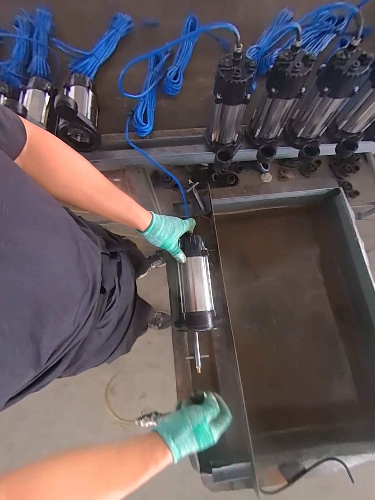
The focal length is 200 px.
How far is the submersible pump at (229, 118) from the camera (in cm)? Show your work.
Opposite edges: (240, 45), (220, 174)
True size ≈ 37.0 cm
Size in the image = √((240 − 220)² + (174 − 45)²) = 131 px
Depth = focal length × true size ÷ size in the image = 200 × 37.0 ÷ 131 = 56.5 cm
